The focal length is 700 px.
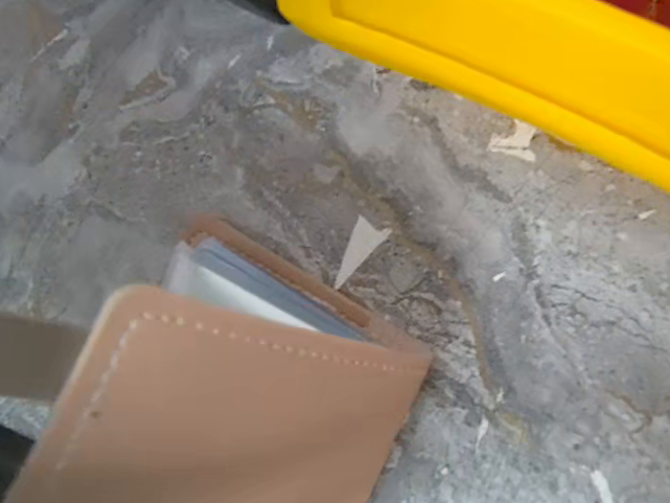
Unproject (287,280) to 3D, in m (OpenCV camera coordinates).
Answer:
(-0.010, 0.007, 0.197)

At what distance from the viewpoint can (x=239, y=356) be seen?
12.3 centimetres

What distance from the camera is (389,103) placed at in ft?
0.624

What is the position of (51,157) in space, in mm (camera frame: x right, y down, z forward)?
(-80, -26, 241)

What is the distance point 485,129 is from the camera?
17.6 cm

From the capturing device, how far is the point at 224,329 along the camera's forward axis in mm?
118

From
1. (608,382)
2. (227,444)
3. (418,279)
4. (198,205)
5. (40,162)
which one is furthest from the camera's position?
(40,162)

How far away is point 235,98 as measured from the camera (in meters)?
0.213

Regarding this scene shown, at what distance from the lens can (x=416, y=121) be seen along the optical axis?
185 millimetres

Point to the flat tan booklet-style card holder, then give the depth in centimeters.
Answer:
(211, 447), 12.8 centimeters

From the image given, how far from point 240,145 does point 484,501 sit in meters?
0.112

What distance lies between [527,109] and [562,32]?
0.057ft

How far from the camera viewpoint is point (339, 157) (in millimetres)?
195

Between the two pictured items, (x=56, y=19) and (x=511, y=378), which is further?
(x=56, y=19)

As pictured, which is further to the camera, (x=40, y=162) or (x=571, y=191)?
(x=40, y=162)

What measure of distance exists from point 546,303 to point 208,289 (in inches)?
3.71

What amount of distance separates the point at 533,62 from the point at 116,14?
0.150 metres

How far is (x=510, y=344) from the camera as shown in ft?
0.543

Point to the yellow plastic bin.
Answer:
(536, 77)
